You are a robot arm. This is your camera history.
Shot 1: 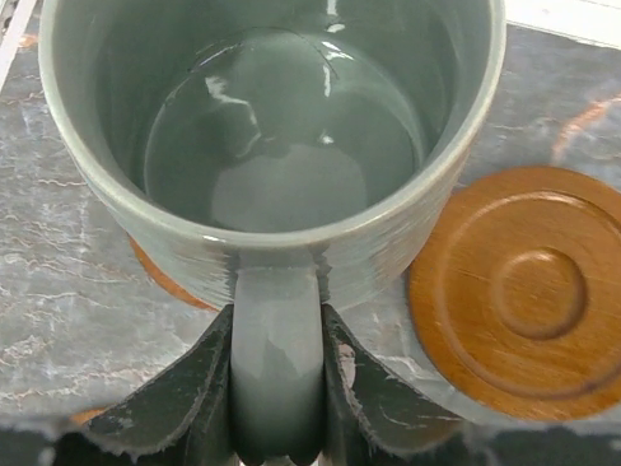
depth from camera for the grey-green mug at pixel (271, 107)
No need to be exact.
7 inches
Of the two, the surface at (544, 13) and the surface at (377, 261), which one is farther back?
The surface at (544, 13)
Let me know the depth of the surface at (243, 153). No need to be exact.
7 inches
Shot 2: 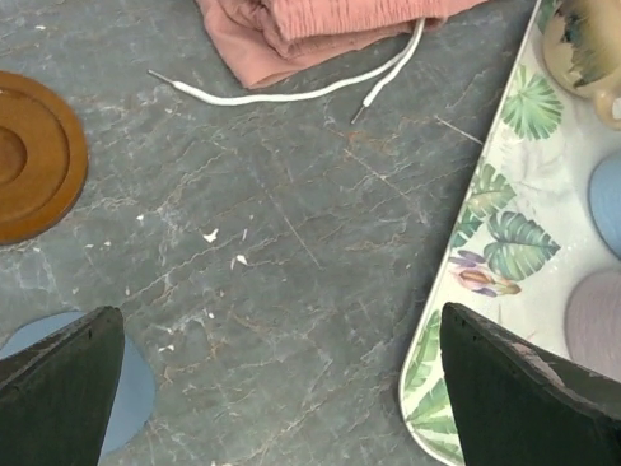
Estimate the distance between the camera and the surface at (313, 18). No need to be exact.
15 inches
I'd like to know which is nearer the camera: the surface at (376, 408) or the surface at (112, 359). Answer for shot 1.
The surface at (376, 408)
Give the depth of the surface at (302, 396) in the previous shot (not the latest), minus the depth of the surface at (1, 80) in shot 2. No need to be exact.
-9 inches
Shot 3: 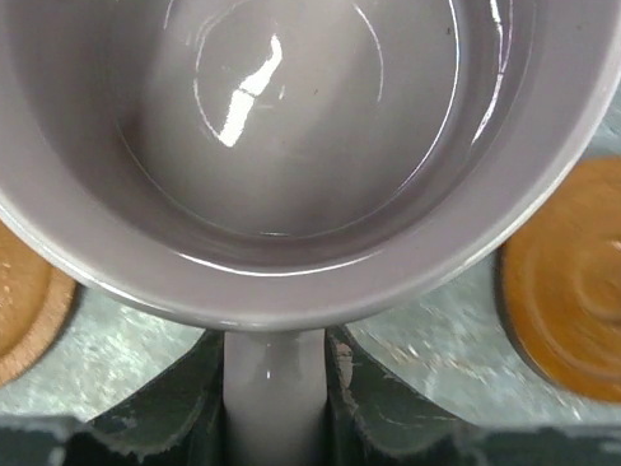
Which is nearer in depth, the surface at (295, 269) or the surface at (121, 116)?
The surface at (295, 269)
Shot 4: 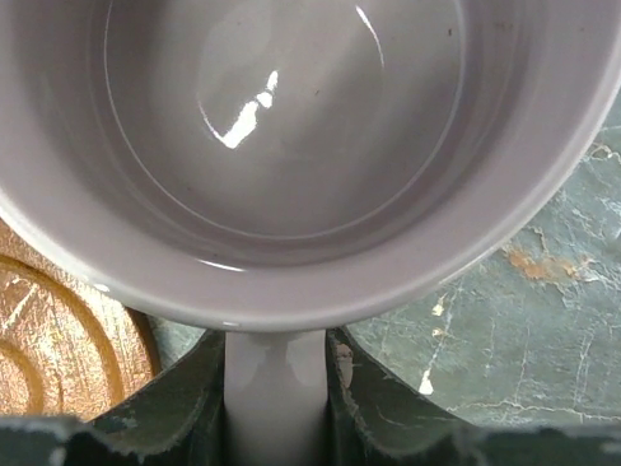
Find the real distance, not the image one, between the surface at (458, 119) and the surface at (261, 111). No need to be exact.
2 inches
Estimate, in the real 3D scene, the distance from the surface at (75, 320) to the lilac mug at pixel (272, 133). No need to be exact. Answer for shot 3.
5 inches
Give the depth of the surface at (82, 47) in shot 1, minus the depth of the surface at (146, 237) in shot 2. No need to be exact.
-9 inches
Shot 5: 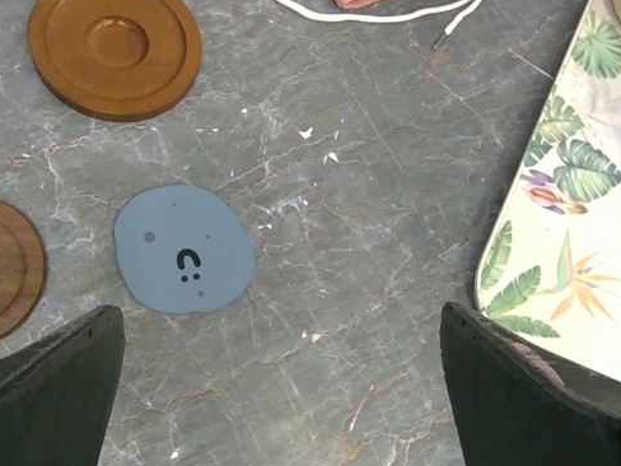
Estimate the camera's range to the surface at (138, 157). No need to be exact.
14 inches
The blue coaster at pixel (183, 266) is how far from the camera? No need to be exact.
13 inches
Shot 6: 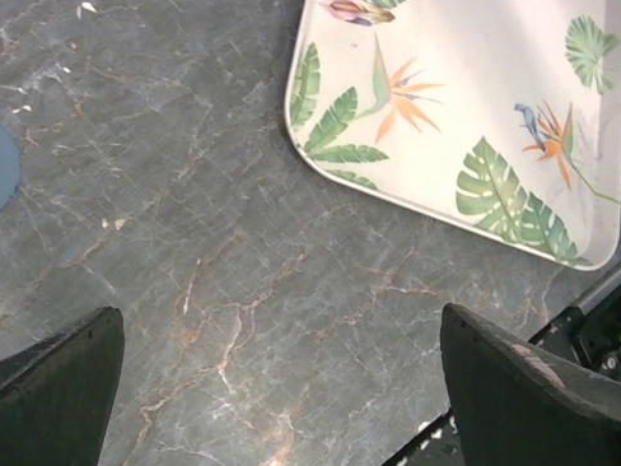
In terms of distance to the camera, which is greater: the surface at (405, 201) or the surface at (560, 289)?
The surface at (560, 289)
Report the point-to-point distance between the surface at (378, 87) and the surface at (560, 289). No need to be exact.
9 inches
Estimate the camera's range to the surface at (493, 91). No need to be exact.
17 inches
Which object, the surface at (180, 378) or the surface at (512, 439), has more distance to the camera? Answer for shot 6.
The surface at (180, 378)
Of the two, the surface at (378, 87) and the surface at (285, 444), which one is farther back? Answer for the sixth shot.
The surface at (378, 87)
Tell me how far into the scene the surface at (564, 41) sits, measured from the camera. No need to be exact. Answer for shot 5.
20 inches
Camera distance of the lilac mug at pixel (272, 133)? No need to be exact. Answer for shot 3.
5 inches
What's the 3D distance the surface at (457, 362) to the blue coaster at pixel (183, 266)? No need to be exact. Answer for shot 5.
9 inches
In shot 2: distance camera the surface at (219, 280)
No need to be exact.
14 inches
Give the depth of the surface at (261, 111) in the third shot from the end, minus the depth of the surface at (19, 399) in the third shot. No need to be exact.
-3 inches
